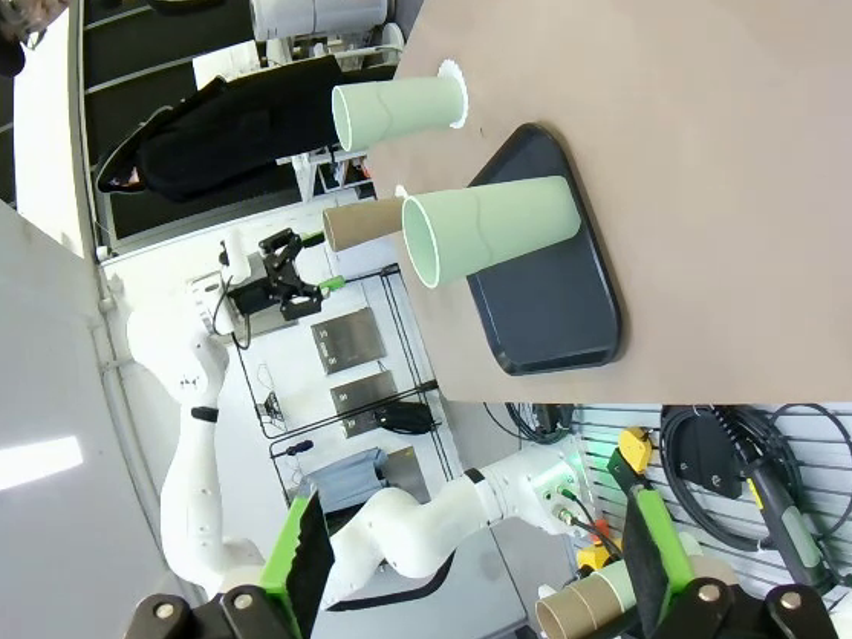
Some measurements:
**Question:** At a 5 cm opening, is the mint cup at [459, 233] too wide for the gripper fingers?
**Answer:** yes

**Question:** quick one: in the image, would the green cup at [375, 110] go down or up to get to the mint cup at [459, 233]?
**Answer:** down

